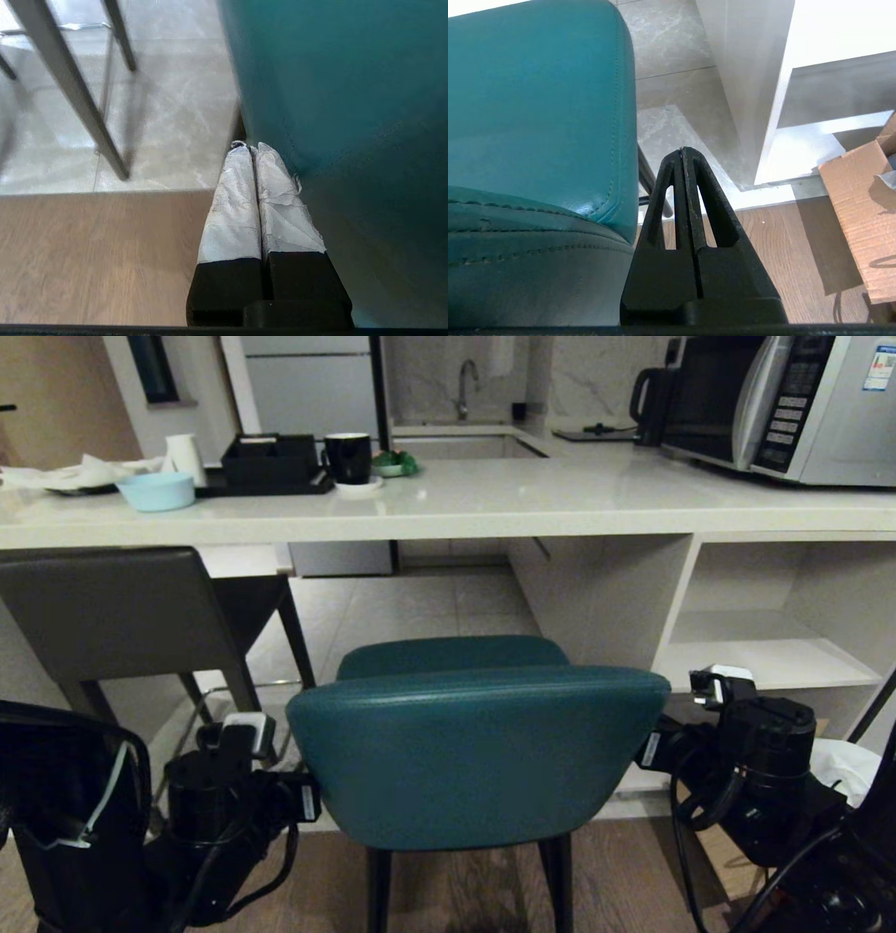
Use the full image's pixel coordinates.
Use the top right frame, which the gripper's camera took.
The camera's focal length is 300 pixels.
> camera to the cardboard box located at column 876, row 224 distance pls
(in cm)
60.5 centimeters
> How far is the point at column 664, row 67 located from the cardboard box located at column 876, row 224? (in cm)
90.9 centimeters
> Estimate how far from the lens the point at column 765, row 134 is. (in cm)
67.1 centimeters
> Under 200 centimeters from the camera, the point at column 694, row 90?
yes
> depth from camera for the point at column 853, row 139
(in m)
0.786 meters
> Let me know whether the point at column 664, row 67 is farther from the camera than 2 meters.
no
